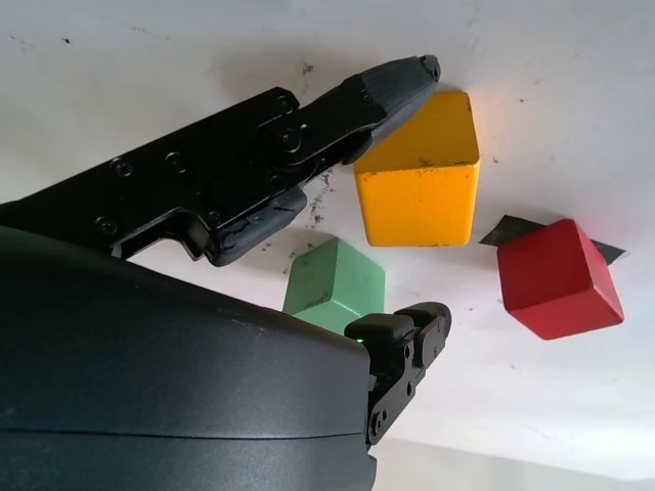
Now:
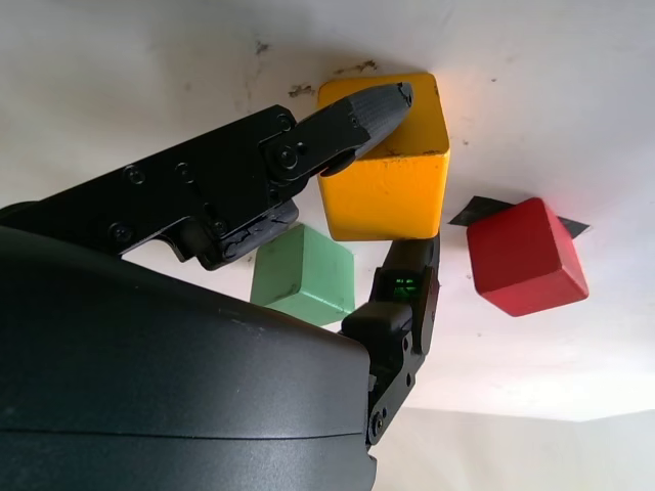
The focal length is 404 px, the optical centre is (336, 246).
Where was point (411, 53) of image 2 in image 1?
[444, 74]
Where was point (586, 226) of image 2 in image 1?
[622, 251]
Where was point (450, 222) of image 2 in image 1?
[481, 241]
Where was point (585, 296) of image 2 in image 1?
[621, 320]
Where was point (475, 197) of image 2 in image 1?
[506, 217]
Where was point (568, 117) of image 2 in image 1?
[598, 137]
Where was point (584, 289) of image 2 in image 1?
[619, 313]
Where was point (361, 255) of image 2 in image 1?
[393, 272]
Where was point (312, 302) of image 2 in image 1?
[342, 311]
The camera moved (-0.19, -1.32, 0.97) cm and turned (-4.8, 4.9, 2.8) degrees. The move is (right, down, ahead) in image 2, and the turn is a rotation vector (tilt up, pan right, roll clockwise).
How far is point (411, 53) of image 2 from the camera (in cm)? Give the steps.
Same point in image 1: (444, 74)
Lens distortion: small
Corrected for the turn = (444, 74) rotated by (4.8, -4.9, -2.8) degrees = (402, 32)
Disparity in y = 32 - 53 = -21 px
Pixels from centre = 32 - 246 = -214 px
Depth = (focal length * move down - pixels from centre * move ahead) / disparity = (404 * (-1.32) - (-214) * 0.97) / (-21) = (-533.28 - (-207.58)) / (-21) = -325.7 / (-21) = 15.5 cm
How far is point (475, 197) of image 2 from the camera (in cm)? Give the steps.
Same point in image 1: (506, 217)
Lens distortion: small
Corrected for the turn = (506, 217) rotated by (4.8, -4.9, -2.8) degrees = (466, 177)
Disparity in y = 177 - 197 = -20 px
Pixels from centre = 177 - 246 = -69 px
Depth = (focal length * move down - pixels from centre * move ahead) / disparity = (404 * (-1.32) - (-69) * 0.97) / (-20) = (-533.28 - (-66.93)) / (-20) = -466.35 / (-20) = 23.3 cm
